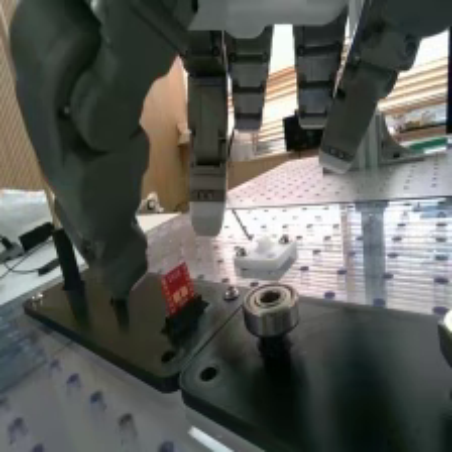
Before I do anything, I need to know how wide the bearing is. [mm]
22 mm

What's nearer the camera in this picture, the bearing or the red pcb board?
the bearing

